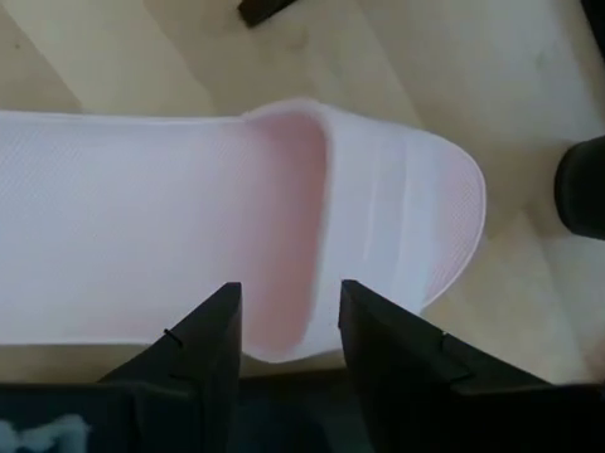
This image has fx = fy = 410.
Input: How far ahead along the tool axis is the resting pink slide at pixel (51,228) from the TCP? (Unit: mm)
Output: 59 millimetres
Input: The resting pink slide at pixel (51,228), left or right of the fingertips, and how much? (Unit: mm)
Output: 92 millimetres to the left
